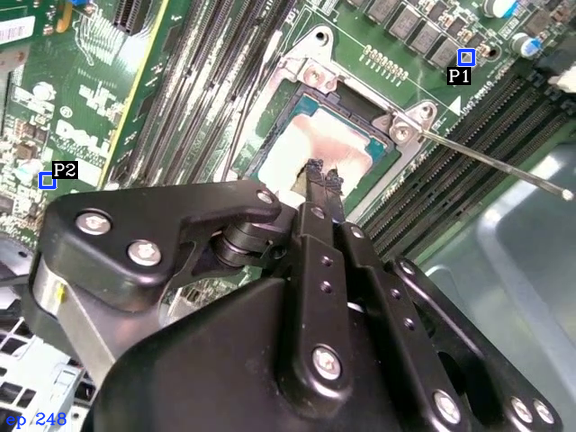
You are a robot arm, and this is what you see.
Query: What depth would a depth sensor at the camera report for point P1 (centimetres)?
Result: 13.8
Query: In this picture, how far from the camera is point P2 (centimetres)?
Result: 18.6
